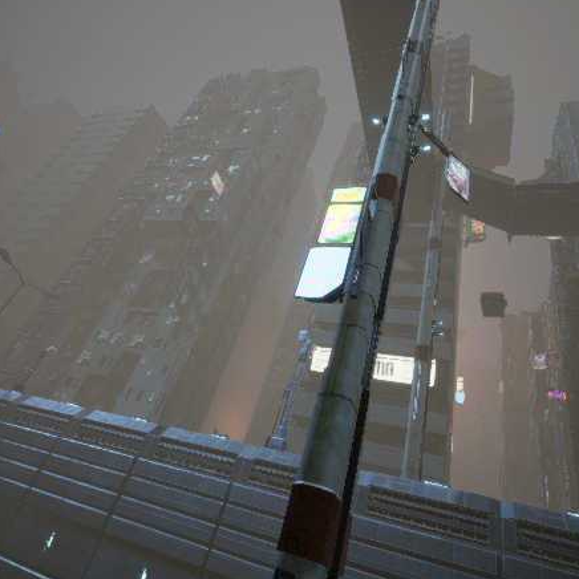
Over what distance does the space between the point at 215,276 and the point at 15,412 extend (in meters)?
26.4

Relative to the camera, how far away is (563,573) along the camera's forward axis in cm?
1615

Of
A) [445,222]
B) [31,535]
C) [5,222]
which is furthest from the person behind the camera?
[5,222]

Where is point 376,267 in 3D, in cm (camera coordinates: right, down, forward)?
(224, -59, 1091)

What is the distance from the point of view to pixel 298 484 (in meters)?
8.23

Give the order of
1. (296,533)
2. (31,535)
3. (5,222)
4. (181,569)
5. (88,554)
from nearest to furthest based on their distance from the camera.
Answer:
(296,533) < (181,569) < (88,554) < (31,535) < (5,222)

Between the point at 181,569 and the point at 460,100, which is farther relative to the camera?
the point at 460,100

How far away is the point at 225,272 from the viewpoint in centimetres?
5411

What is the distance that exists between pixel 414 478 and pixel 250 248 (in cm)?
4482

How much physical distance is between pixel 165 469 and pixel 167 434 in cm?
229

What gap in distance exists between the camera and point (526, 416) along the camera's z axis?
226 ft

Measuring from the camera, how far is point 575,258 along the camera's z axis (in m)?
37.6

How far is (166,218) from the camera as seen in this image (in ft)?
188

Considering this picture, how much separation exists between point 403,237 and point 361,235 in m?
34.7

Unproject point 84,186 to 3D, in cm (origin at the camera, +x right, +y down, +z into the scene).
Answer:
(-3836, -1939, 7871)

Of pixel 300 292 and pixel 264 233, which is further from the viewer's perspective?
pixel 264 233

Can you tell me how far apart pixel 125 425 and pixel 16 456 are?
22.3ft

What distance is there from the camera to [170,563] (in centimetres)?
2050

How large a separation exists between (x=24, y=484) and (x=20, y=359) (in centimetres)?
3380

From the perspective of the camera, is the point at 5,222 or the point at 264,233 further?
the point at 5,222

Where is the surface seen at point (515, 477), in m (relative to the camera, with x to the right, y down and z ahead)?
(32.10, 26.46, 61.79)

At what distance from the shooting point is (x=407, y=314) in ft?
125

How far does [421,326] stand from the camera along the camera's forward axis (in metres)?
26.9
